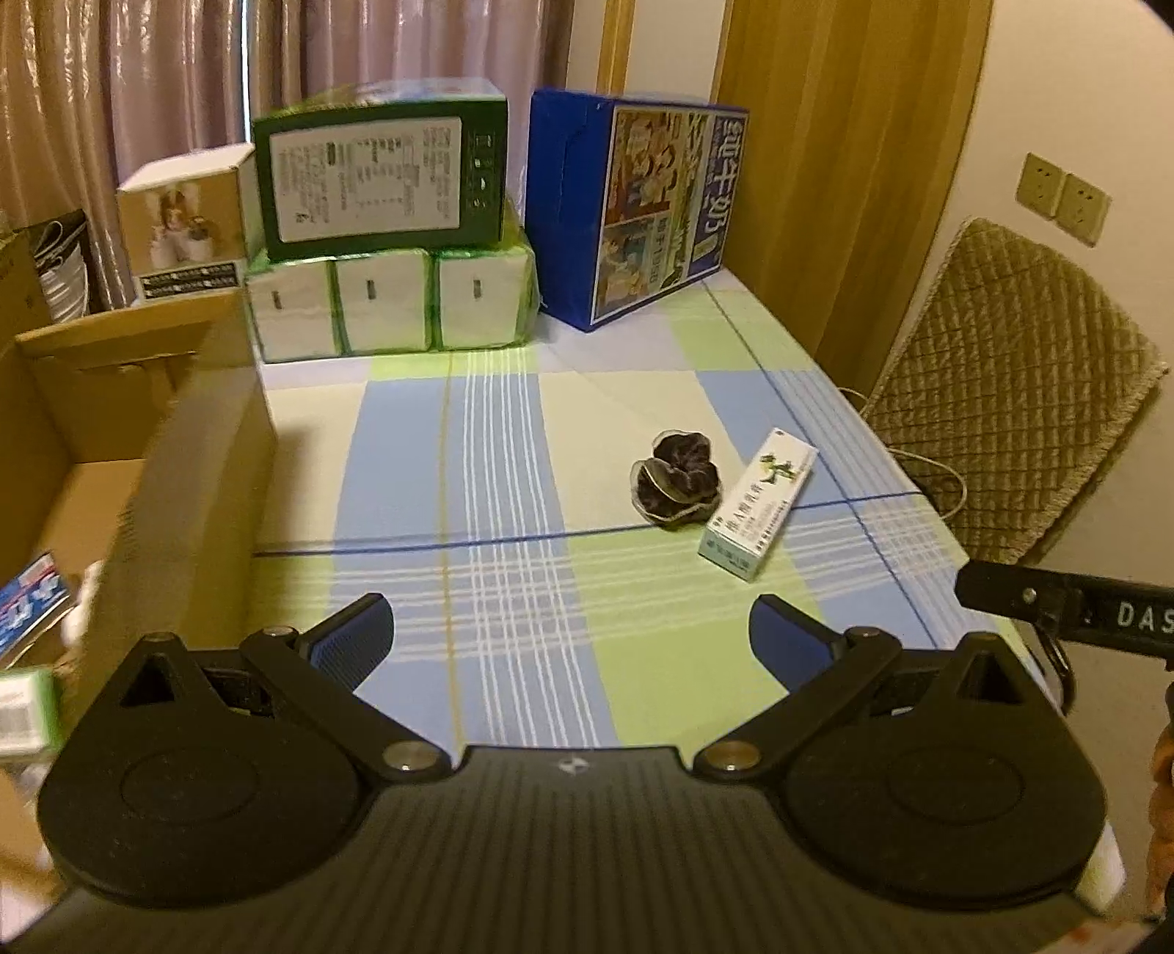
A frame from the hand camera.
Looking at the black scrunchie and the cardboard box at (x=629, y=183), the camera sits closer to the black scrunchie.
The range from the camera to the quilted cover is 59.8 cm.
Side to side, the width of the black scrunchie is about 5.7 cm.
